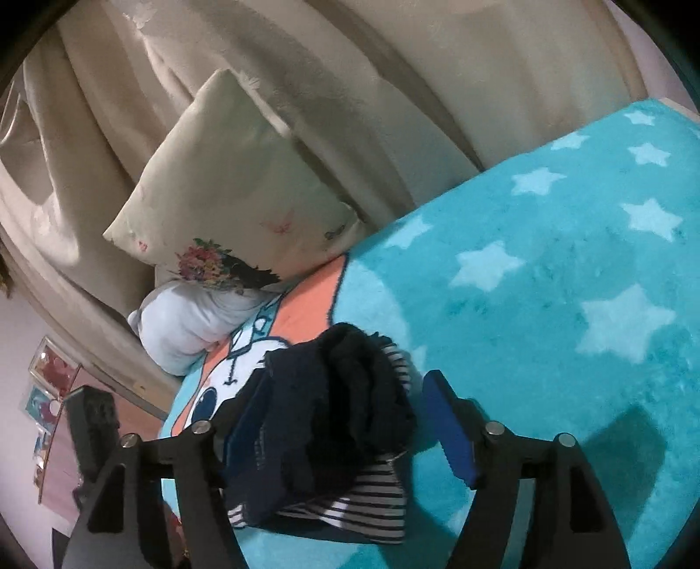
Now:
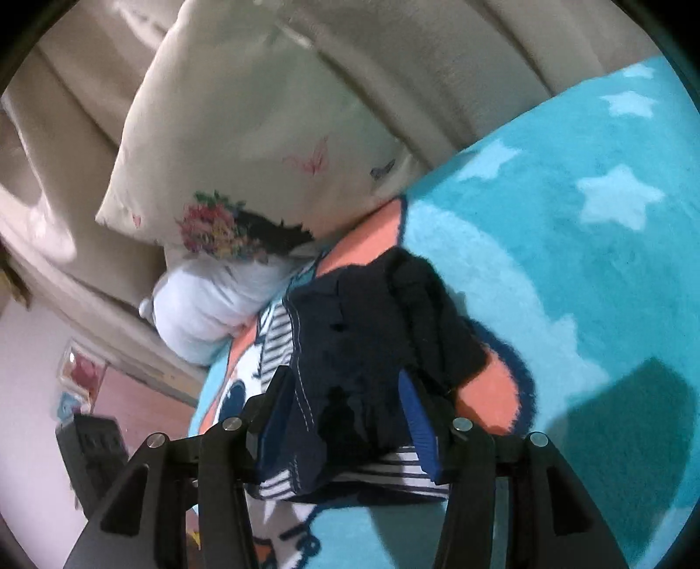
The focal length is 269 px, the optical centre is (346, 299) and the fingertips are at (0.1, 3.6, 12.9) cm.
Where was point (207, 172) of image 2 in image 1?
[206, 224]
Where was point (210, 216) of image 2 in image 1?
[204, 256]
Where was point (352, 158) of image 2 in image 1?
[312, 225]
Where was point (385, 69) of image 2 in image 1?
[344, 154]
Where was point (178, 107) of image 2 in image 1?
[190, 174]
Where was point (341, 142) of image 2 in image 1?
[304, 213]
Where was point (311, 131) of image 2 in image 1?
[284, 204]
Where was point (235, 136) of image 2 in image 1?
[229, 201]
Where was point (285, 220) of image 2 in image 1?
[259, 265]
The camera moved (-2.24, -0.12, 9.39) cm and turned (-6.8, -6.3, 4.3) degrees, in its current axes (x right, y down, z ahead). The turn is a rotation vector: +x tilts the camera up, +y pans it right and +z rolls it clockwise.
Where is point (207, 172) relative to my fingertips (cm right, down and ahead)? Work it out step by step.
In image 1: (206, 224)
Lens distortion: too large to triangulate
Estimated depth ≈ 19.2 cm
Right of the camera ≈ -12.2 cm
Down from the camera ≈ -11.1 cm
Offset = (right, down, depth) − fingertips = (-12.2, -11.1, 19.2) − (0.1, 3.6, 12.9) = (-12.3, -14.7, 6.3) cm
Between the fingers? no
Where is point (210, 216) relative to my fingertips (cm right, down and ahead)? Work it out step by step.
In image 1: (204, 256)
Lens distortion: too large to triangulate
Estimated depth ≈ 23.8 cm
Right of the camera ≈ -13.8 cm
Down from the camera ≈ -8.4 cm
Offset = (right, down, depth) − fingertips = (-13.8, -8.4, 23.8) − (0.1, 3.6, 12.9) = (-13.9, -12.0, 10.9) cm
Between the fingers? no
